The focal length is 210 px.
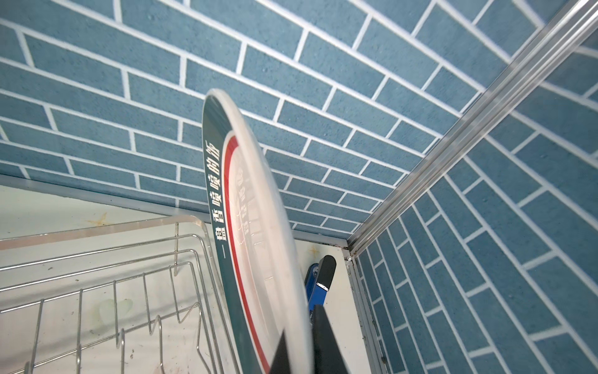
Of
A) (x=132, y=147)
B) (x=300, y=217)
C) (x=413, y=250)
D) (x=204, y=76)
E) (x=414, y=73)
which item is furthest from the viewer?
(x=300, y=217)

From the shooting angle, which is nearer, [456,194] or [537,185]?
[537,185]

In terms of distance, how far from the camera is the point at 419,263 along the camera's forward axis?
406 millimetres

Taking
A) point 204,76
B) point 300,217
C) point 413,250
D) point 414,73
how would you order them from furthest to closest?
point 300,217
point 413,250
point 414,73
point 204,76

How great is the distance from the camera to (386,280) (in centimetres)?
47.1

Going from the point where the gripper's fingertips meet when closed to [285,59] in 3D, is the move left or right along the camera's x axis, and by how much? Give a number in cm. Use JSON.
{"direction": "left", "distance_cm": 2.3}

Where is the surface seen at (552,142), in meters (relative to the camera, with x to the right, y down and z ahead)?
(0.327, -0.067, 0.276)

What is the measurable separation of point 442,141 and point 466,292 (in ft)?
0.789

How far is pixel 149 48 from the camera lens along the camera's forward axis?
244 millimetres

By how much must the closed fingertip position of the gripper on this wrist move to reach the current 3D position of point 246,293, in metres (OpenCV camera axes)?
(-0.051, 0.032, 0.095)

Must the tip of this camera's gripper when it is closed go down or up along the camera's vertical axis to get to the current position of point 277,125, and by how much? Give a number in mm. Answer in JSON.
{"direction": "up", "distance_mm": 153}

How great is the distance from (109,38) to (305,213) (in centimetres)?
38.9

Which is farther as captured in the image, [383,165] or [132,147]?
[383,165]

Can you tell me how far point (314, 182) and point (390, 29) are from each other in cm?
24.9

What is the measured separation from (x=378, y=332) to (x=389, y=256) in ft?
0.517

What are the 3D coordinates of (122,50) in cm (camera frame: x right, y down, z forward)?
(-21.0, -15.8, 24.3)

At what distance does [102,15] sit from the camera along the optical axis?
22.1cm

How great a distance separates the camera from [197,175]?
1.239 feet

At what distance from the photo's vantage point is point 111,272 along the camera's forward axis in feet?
0.973

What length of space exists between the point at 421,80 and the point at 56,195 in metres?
0.584

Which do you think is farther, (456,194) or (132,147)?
(456,194)

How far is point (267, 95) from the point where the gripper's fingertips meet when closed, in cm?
27.8

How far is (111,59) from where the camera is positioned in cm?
24.7

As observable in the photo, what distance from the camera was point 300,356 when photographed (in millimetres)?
61

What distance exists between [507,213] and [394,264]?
8.51 inches

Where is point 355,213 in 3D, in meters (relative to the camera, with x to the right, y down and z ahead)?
(0.124, 0.038, 0.502)

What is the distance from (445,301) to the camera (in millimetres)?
347
